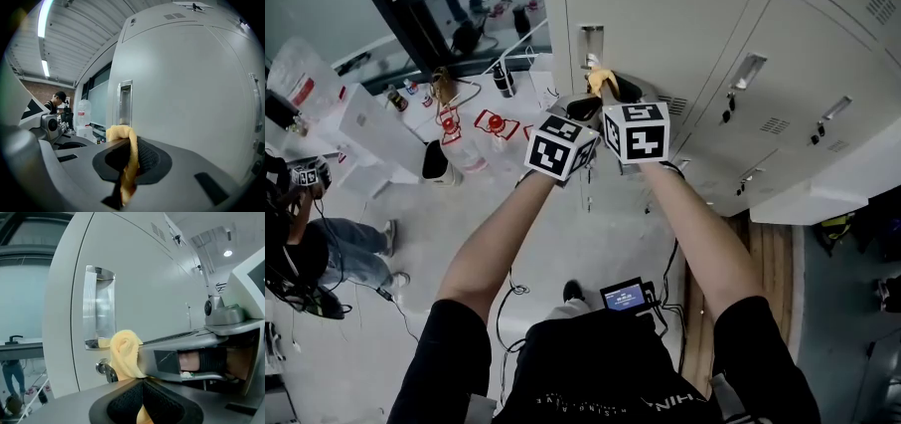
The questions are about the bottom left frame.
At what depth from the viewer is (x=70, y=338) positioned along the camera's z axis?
0.311 ft

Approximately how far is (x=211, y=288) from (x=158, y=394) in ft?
6.147

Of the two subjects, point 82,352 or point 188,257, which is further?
point 188,257

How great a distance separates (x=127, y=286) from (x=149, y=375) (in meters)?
0.133

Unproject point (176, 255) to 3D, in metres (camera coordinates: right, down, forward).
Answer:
(0.166, -0.251, 0.316)

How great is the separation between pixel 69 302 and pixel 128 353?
0.293 ft

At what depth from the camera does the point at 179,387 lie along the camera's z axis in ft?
0.213

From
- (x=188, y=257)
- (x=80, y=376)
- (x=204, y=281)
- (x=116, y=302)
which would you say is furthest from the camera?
(x=204, y=281)

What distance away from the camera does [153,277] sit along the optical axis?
19.8 cm

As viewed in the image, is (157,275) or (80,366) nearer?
(80,366)

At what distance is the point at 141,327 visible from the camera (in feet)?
0.515

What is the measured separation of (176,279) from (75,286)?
27.8cm

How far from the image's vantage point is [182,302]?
272mm

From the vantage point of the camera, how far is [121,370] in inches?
3.34

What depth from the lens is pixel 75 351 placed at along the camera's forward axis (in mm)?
95

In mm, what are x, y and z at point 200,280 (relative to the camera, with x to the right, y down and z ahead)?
(454, -273, 530)

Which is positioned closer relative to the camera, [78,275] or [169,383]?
[169,383]

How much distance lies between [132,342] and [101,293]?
0.259 feet

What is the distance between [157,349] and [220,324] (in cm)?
6.2

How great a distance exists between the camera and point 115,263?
5.71 inches

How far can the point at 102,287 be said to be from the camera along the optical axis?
0.127 meters

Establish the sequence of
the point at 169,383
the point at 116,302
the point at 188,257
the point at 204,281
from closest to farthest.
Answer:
the point at 169,383 → the point at 116,302 → the point at 188,257 → the point at 204,281

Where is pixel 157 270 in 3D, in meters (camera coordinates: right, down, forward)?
(0.057, -0.117, 0.212)
